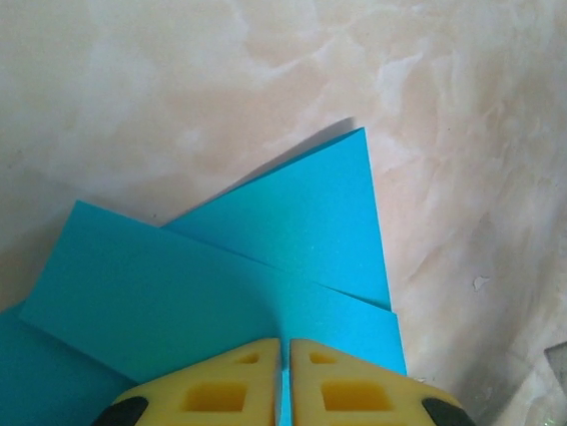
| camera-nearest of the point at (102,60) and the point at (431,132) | point at (102,60) |
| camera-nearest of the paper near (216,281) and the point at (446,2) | paper near (216,281) |
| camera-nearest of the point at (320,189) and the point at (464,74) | point at (320,189) |
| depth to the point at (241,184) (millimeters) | 80 |
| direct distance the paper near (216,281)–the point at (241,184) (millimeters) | 20 |
